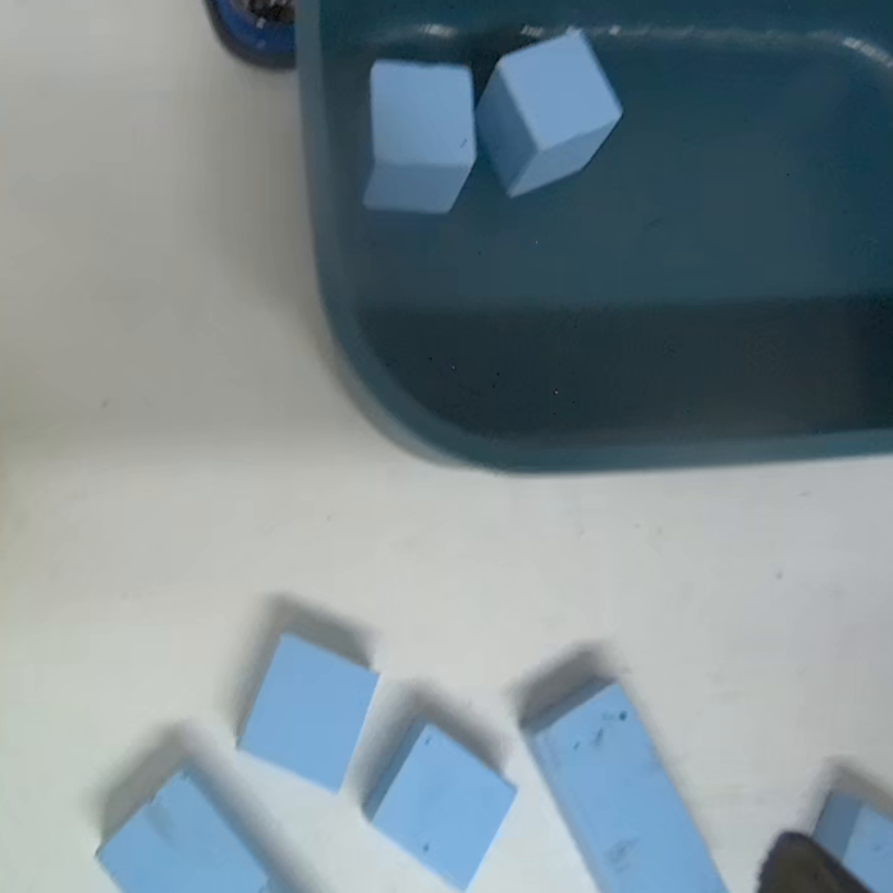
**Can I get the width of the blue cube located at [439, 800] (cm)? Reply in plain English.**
Width-wise, the blue cube located at [439, 800] comes in at 3.2 centimeters.

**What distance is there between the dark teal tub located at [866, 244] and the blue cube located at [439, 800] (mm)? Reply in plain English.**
The Euclidean distance from the dark teal tub located at [866, 244] to the blue cube located at [439, 800] measures 223 millimeters.

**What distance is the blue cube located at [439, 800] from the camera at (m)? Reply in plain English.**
The camera sees the blue cube located at [439, 800] at a depth of 0.225 meters.

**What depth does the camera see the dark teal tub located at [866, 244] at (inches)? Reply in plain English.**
In this image, the depth of the dark teal tub located at [866, 244] is roughly 11.6 inches.

